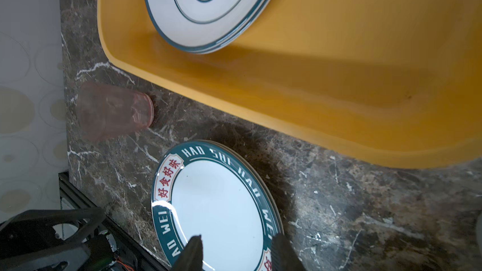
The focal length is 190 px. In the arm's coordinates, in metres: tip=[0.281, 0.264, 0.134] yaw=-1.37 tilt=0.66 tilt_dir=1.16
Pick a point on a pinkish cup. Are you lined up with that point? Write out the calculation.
Pinkish cup: at (113, 111)
Spot straight below the gripper: (299, 176)
Gap right in the image ≈ -0.224 m
Gap up in the image ≈ 0.064 m
Image right, in the arm's axes = (cos(yaw), sin(yaw)) = (cos(-1.37), sin(-1.37)) = (0.199, -0.980)
Image up, in the arm's axes = (-sin(yaw), cos(yaw)) = (0.980, 0.199)
Move = gap right × image right + gap up × image up = -0.224 × (0.199, -0.980) + 0.064 × (0.980, 0.199) = (0.018, 0.232) m
Target = tip + move = (0.281, 0.264) + (0.018, 0.232) = (0.299, 0.496) m
Distance to move = √(0.018² + 0.232²) = 0.233 m
Lined up (within 0.02 m)? 0.233 ≥ 0.02, so no
